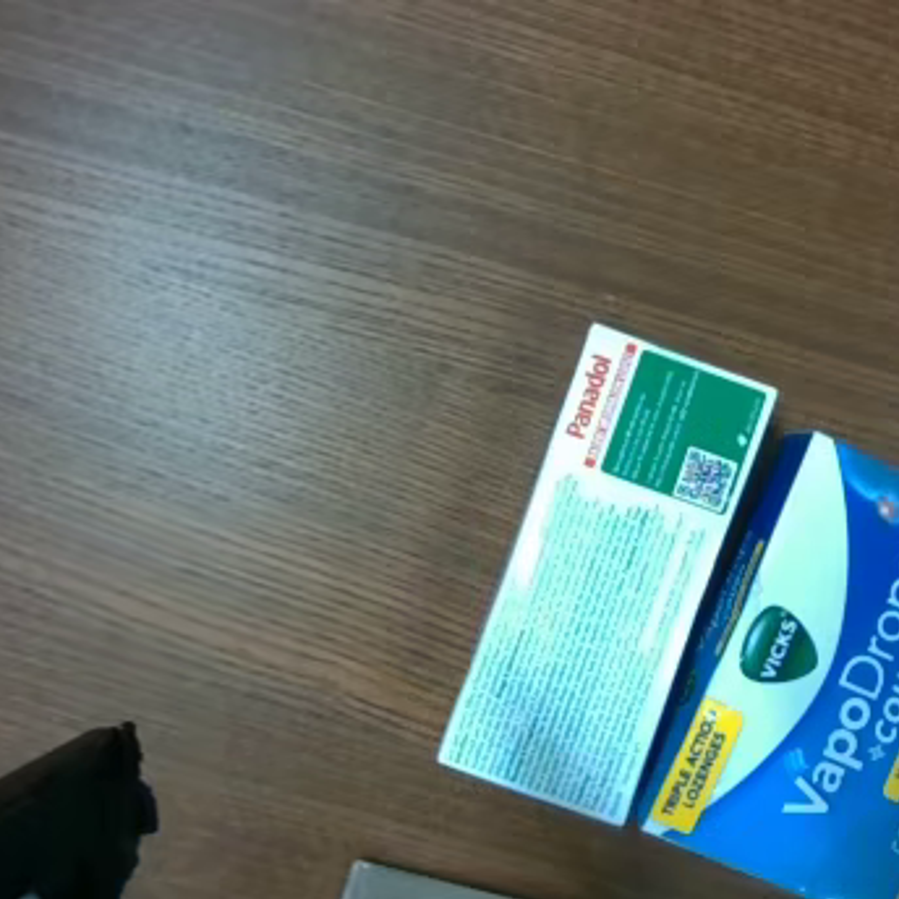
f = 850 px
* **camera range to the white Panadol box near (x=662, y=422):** 22 cm
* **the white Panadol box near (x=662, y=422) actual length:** 12 cm
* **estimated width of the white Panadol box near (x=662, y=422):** 5 cm
